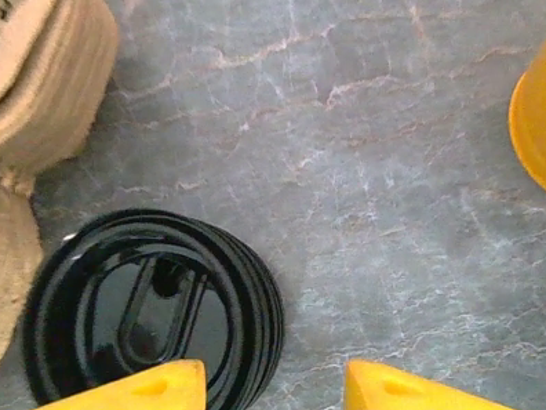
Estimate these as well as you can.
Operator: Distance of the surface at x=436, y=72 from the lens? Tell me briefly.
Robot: 28.3 cm from the camera.
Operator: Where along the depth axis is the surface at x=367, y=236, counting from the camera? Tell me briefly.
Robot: Around 27.0 cm.
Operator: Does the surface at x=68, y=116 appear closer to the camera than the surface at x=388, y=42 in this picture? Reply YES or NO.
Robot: YES
